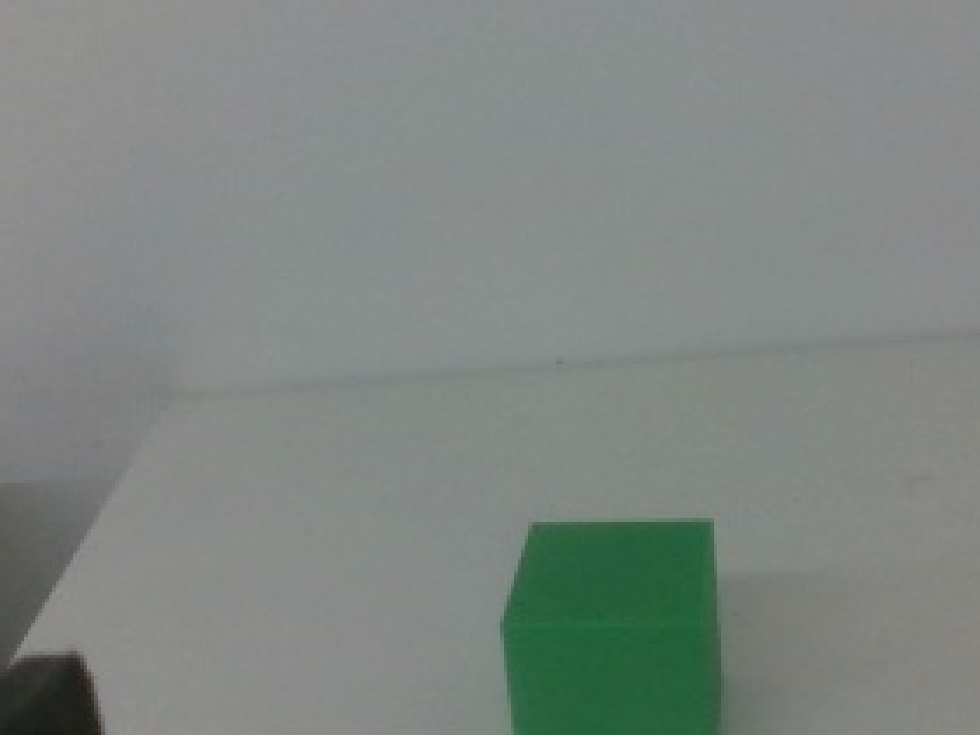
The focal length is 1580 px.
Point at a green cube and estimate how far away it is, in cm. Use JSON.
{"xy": [610, 607], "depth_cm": 38.9}
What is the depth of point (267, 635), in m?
0.50
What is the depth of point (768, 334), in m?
0.66
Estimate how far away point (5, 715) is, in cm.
10.2
